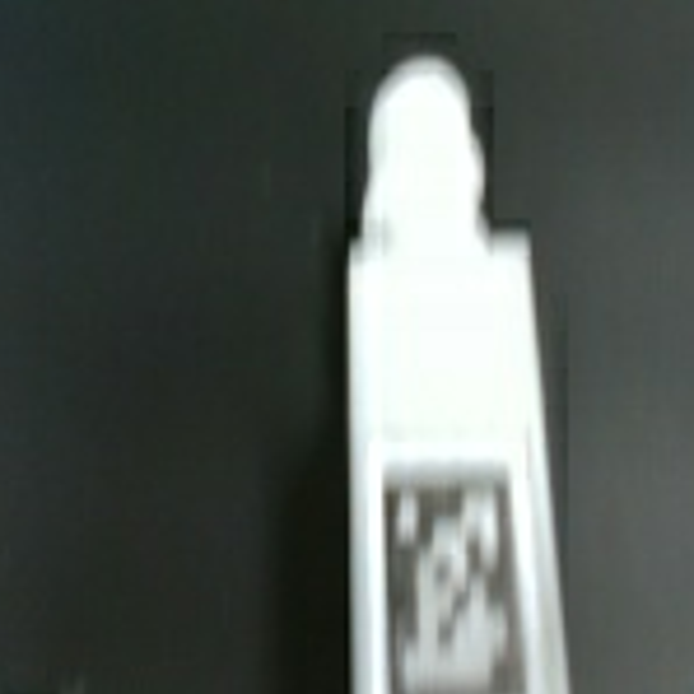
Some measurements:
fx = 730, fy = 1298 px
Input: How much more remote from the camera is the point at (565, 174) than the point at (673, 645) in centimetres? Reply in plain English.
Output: Looks like 2.3 cm.
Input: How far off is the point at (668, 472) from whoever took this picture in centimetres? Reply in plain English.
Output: Estimated at 14.1 cm.
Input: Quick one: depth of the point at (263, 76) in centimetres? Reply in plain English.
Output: About 16.3 cm.
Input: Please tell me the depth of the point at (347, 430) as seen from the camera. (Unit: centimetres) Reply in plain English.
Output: Roughly 14.2 cm.
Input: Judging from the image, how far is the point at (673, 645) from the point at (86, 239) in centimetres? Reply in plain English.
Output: Looks like 12.2 cm.
